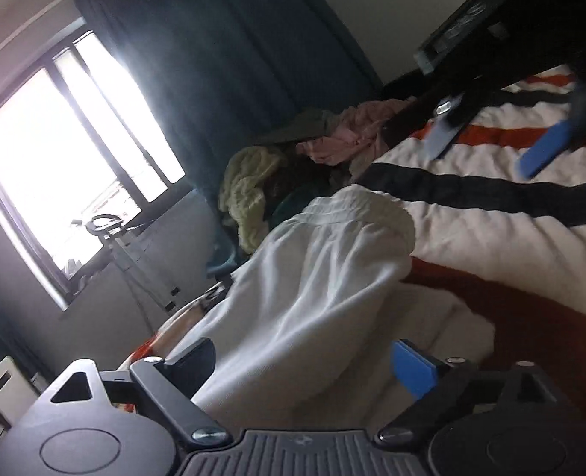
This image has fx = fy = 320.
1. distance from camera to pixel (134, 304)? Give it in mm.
Pixel (134, 304) sits about 1500 mm away.
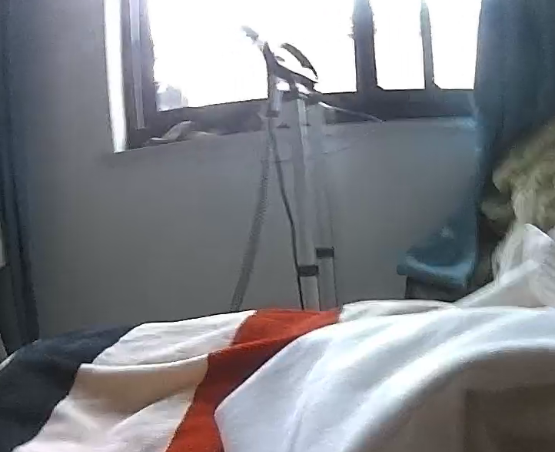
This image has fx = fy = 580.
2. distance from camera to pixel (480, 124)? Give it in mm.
Pixel (480, 124) sits about 1406 mm away.
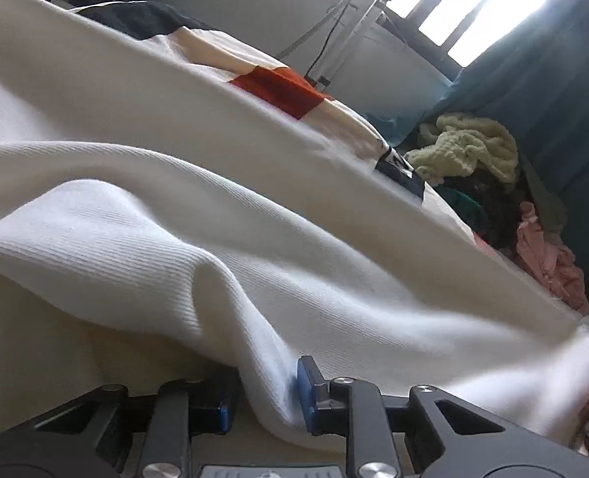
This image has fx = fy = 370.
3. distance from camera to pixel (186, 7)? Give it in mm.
Pixel (186, 7) sits about 1380 mm away.
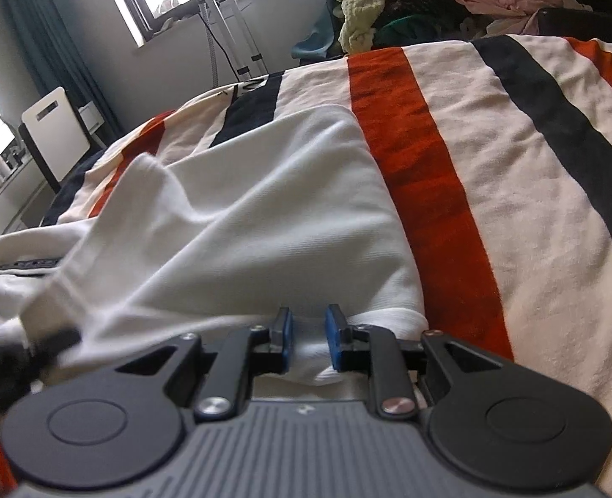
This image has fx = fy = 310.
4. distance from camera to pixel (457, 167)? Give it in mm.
Pixel (457, 167) sits about 235 mm away.
